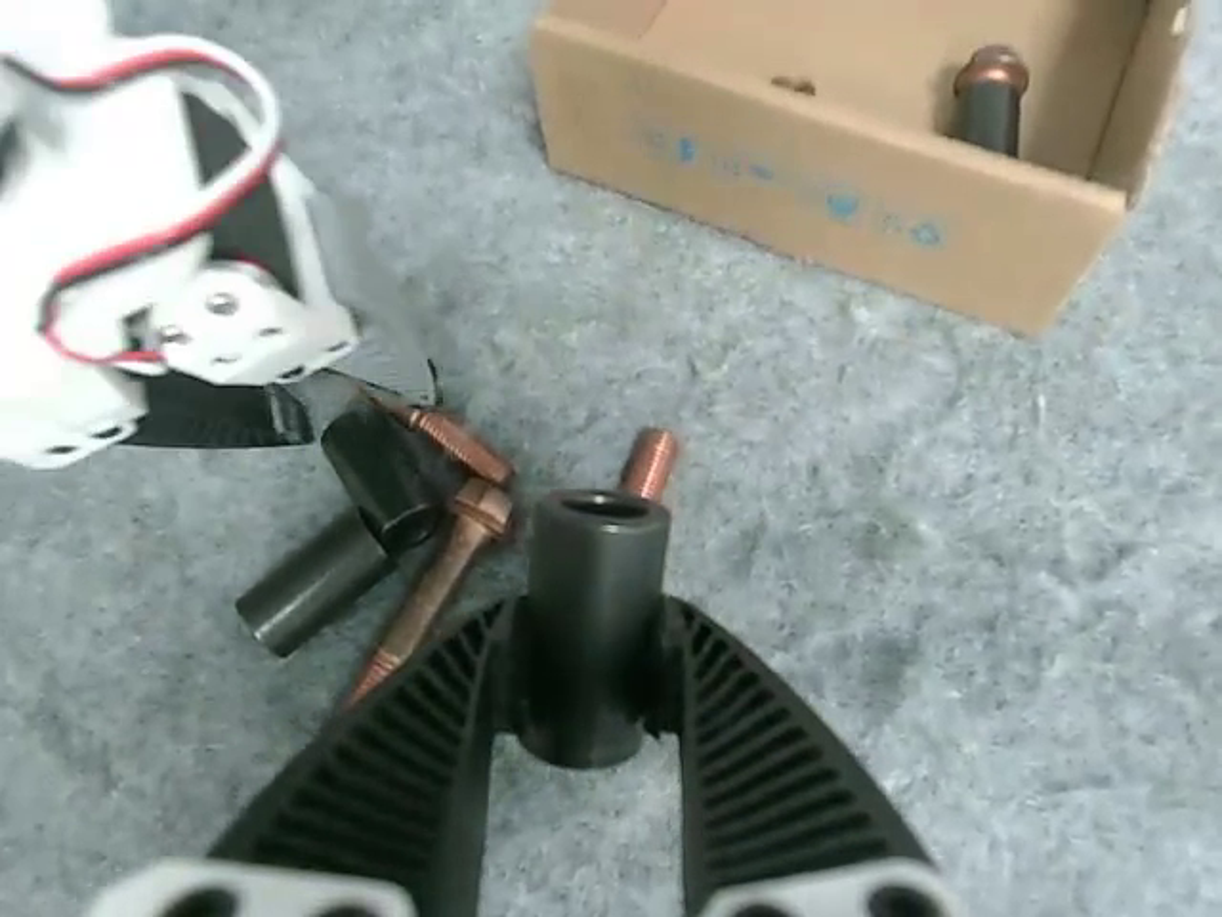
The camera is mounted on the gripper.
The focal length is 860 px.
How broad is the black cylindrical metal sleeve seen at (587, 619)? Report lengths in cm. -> 2.0 centimetres
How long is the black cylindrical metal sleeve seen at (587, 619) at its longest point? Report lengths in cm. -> 3.9 centimetres
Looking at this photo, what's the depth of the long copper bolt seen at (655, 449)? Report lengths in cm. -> 21.6 centimetres
